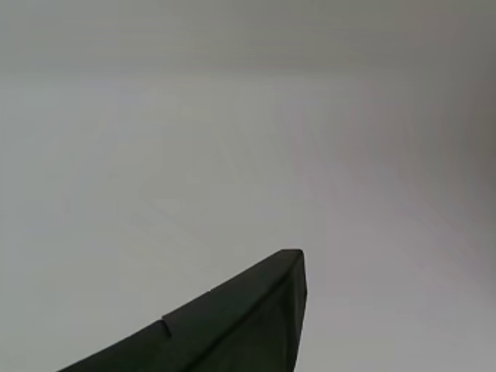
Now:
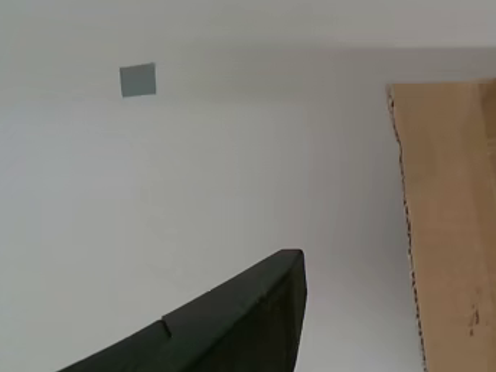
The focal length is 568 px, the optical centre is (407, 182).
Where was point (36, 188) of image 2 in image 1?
[79, 50]
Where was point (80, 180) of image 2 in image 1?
[125, 44]
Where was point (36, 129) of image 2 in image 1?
out of view
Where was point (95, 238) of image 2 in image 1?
[142, 110]
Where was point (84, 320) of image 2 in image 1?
[128, 201]
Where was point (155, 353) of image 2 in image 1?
on the gripper
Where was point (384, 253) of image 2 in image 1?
[469, 148]
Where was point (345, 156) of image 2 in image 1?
[429, 31]
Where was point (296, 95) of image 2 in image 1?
out of view
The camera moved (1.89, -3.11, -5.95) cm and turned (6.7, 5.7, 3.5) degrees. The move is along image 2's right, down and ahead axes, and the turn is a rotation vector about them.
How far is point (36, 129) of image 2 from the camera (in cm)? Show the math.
Match in image 1: out of view, so can't triangulate
Depth by eye: about 38.4 cm
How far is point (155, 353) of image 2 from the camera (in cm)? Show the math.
Match in image 1: it moves with the camera, so can't triangulate
Depth by eye: about 6.5 cm
